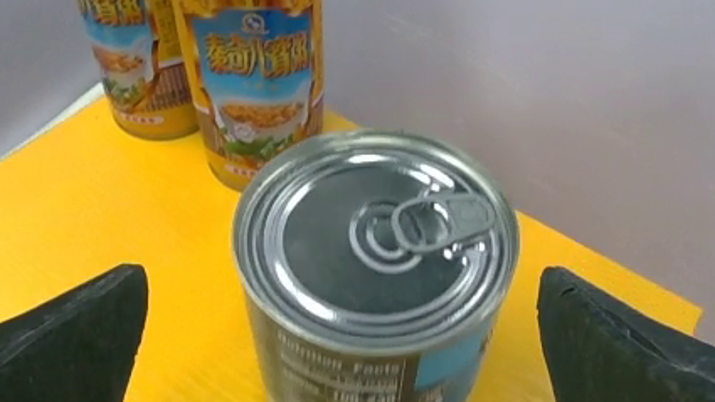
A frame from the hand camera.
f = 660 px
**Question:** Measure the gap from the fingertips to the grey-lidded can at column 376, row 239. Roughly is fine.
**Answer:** about 5 centimetres

